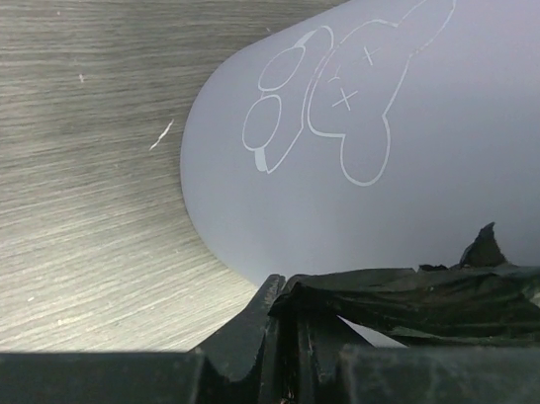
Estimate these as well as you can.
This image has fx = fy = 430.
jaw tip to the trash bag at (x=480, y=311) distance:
7 centimeters.
